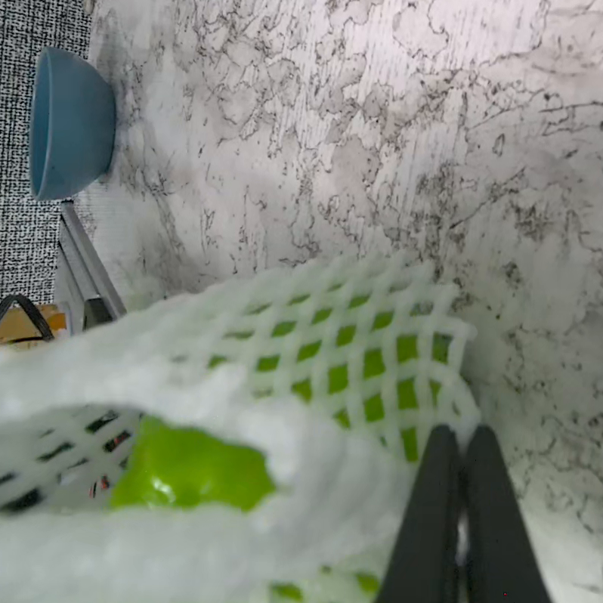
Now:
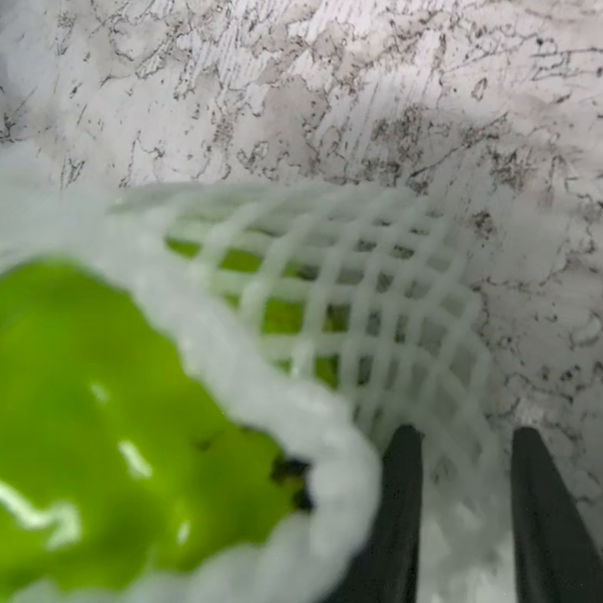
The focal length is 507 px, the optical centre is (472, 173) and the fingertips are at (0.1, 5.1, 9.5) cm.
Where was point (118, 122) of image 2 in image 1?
[232, 178]
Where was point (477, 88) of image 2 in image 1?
[497, 143]
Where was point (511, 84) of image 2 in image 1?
[525, 139]
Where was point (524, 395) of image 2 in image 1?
[559, 436]
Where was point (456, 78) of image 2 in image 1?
[478, 134]
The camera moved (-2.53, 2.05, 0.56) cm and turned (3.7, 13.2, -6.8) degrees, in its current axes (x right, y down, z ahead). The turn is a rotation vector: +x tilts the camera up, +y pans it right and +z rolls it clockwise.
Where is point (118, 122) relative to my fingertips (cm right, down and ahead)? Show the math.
In image 1: (232, 178)
Lens distortion: small, but non-square pixels can throw off triangulation
Depth by eye ≈ 21.4 cm
Right of the camera ≈ -14.9 cm
Down from the camera ≈ -2.0 cm
Offset = (right, down, depth) - fingertips = (-14.9, -2.0, 21.4) - (0.1, 5.1, 9.5) = (-15.0, -7.1, 11.9) cm
Would the fingertips close on that exact spot? no
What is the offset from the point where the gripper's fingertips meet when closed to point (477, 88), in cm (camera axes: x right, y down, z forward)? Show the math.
In image 1: (497, 143)
Lens distortion: small
With the camera's turn undone = (497, 143) rotated by (-3.7, -13.2, 6.8) degrees = (381, 172)
Shift in x = 381 - 477 = -96 px
Pixels from centre = 381 - 472 = -91 px
Depth = (focal length * move right - pixels from centre * move ahead) / shift = (507 * (-2.53) - (-91) * 0.56) / (-96) = (-1282.71 - (-50.96)) / (-96) = -1231.75 / (-96) = 12.8 cm
Right of the camera = (x - centre x) * depth / focal length = (477 - 472) * 12.8 / 507 = 0.1 cm
Down from the camera = (y - centre y) * depth / focal length = (88 - 173) * 12.8 / 507 = -2.1 cm
Offset = (right, down, depth) - fingertips = (0.1, -2.1, 12.8) - (0.1, 5.1, 9.5) = (0.0, -7.2, 3.3) cm
Would the fingertips close on that exact spot? no
